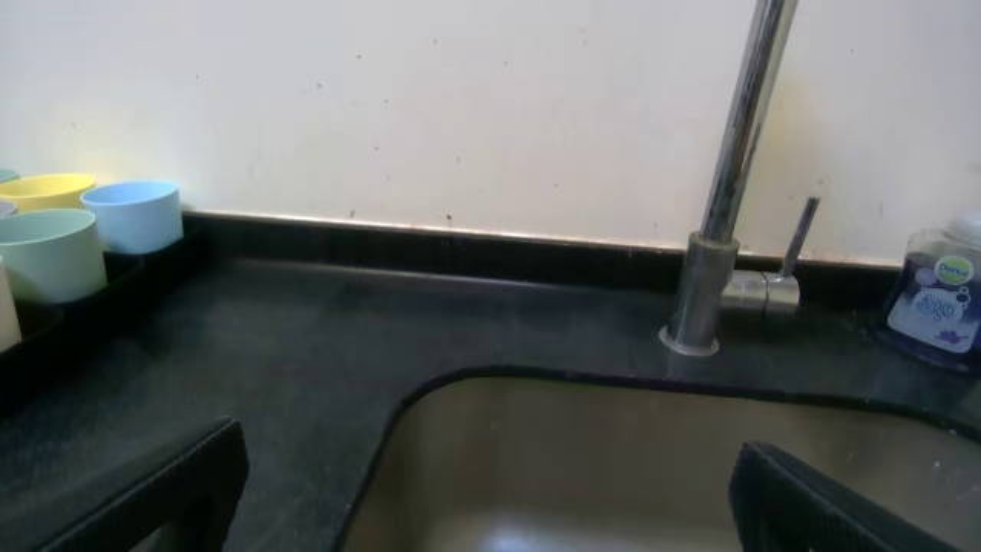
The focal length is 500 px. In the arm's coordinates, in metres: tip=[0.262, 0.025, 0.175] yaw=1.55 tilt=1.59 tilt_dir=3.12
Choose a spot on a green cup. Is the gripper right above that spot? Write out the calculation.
Green cup: at (49, 238)
Where the gripper would land: below the image
Error right in the image ≈ -0.320 m
Error up in the image ≈ 0.254 m
Image right, in the arm's axes = (cos(yaw), sin(yaw)) = (cos(1.55), sin(1.55)) = (0.021, 1.000)
Image up, in the arm's axes = (-sin(yaw), cos(yaw)) = (-1.000, 0.021)
Move = error right × image right + error up × image up = -0.320 × (0.021, 1.000) + 0.254 × (-1.000, 0.021) = (-0.261, -0.315) m
New position = tip + move = (0.262, 0.025) + (-0.261, -0.315) = (0.001, -0.290) m
Length of the move = √((-0.261)² + (-0.315)²) = 0.409 m
Lined up (within 0.02 m)? 0.409 ≥ 0.02, so no
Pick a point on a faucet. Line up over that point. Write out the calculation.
Faucet: at (716, 289)
Where the gripper would land: below the image
Error right in the image ≈ 0.171 m
Error up in the image ≈ 0.266 m
Image right, in the arm's axes = (cos(yaw), sin(yaw)) = (cos(1.55), sin(1.55)) = (0.021, 1.000)
Image up, in the arm's axes = (-sin(yaw), cos(yaw)) = (-1.000, 0.021)
Move = error right × image right + error up × image up = 0.171 × (0.021, 1.000) + 0.266 × (-1.000, 0.021) = (-0.262, 0.177) m
New position = tip + move = (0.262, 0.025) + (-0.262, 0.177) = (0.000, 0.202) m
Length of the move = √((-0.262)² + 0.177²) = 0.316 m
Already lined up (within 0.02 m)? 0.316 ≥ 0.02, so no
